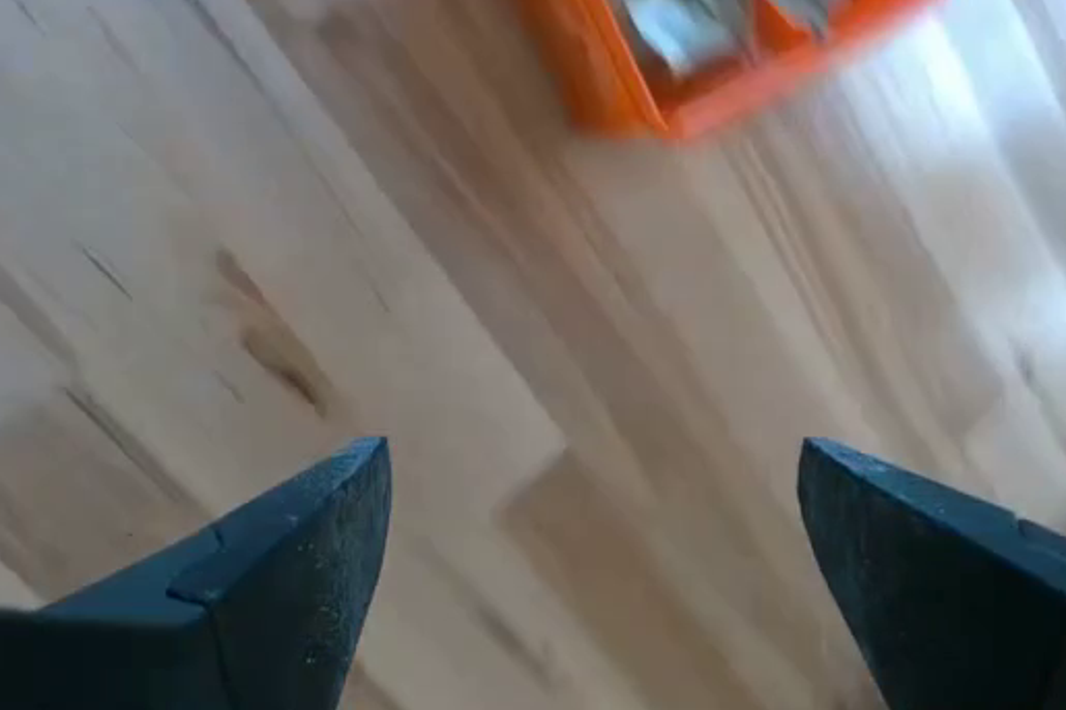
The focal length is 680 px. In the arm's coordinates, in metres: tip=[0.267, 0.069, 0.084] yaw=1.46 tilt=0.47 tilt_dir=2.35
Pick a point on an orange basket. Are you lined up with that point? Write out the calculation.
Orange basket: at (624, 104)
Going straight down, the gripper lands at: (474, 410)
Error right in the picture ≈ 0.029 m
Error up in the picture ≈ 0.082 m
Picture right, in the arm's axes = (cos(yaw), sin(yaw)) = (cos(1.46), sin(1.46)) = (0.111, 0.994)
Picture up, in the arm's axes = (-sin(yaw), cos(yaw)) = (-0.994, 0.111)
Move = error right × picture right + error up × picture up = 0.029 × (0.111, 0.994) + 0.082 × (-0.994, 0.111) = (-0.078, 0.038) m
Goal = tip + move = (0.267, 0.069) + (-0.078, 0.038) = (0.189, 0.107) m
Length of the move = √((-0.078)² + 0.038²) = 0.087 m
Lined up (within 0.02 m)? 0.087 ≥ 0.02, so no
